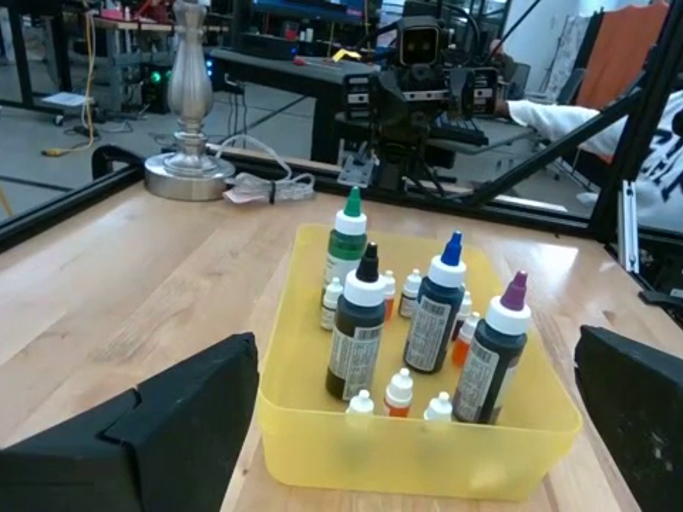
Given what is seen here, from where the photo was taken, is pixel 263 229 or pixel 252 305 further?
pixel 263 229

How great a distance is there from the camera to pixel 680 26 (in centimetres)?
59.7

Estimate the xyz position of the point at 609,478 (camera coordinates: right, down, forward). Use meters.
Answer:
(0.185, 0.154, 0.302)

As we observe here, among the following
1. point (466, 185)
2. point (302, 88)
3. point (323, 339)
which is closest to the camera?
point (323, 339)

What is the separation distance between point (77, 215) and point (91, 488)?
1.881ft

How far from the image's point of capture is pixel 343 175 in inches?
31.01

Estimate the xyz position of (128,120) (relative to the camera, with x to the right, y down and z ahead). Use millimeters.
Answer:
(-1697, -1088, 3797)

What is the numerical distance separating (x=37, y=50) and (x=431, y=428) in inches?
194.94

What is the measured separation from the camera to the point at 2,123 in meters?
3.621

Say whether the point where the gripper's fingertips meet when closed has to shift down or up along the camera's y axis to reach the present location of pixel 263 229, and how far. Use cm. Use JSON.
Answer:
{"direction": "up", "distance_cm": 5.4}

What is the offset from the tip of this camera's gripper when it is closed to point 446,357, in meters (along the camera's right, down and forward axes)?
(0.074, 0.069, 0.288)

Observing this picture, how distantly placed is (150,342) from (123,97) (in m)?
4.005

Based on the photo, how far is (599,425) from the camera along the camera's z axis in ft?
0.304

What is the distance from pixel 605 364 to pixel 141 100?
4.515 meters

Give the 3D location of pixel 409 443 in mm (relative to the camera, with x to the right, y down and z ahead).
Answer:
(37, 102, 247)

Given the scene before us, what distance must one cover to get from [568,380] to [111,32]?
13.753 feet

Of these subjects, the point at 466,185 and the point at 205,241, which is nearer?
the point at 205,241

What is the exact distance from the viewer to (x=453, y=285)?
336mm

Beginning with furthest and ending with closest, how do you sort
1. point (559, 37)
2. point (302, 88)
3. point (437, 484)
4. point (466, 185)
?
point (559, 37) → point (302, 88) → point (466, 185) → point (437, 484)

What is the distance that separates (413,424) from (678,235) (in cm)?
74.4

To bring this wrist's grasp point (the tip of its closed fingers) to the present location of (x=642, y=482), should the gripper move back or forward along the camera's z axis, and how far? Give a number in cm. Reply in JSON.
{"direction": "back", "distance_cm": 2.9}

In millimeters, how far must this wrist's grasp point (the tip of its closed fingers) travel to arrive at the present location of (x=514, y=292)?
193

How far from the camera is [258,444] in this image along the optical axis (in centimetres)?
29.4

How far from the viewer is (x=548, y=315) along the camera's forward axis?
49.4cm

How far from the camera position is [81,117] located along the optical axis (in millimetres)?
3667

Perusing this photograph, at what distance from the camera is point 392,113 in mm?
530

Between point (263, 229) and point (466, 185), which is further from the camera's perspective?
point (466, 185)
